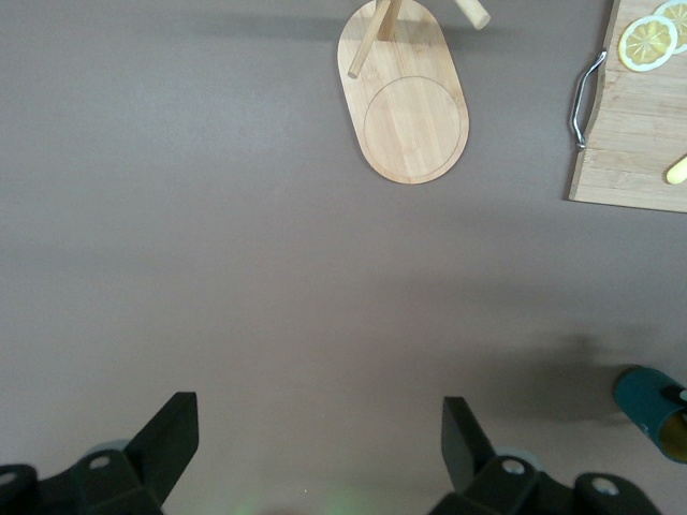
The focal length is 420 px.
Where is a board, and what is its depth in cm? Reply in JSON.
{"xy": [406, 101], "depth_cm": 50.5}
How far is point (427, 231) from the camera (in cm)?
55.0
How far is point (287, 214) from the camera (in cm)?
54.9
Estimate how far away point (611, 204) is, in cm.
52.6
